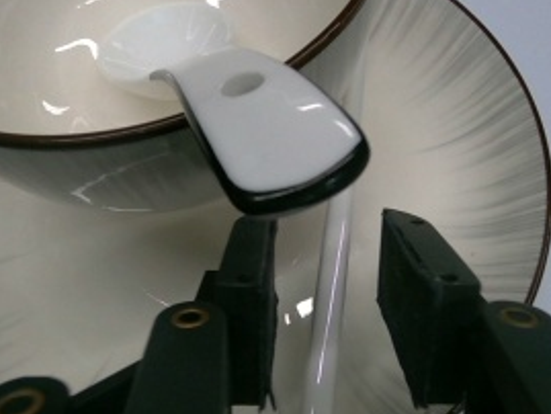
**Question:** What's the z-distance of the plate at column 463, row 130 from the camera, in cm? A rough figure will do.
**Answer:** Approx. 14 centimeters.

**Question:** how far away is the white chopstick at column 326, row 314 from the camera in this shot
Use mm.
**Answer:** Approx. 121 millimeters.

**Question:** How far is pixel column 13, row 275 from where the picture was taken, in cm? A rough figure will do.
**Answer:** Approx. 13 centimeters.

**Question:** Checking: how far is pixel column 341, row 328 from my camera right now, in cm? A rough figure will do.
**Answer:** Approx. 12 centimeters.

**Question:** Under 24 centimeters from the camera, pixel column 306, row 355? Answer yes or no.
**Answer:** Yes.

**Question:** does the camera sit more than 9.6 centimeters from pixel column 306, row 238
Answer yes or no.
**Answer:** Yes.

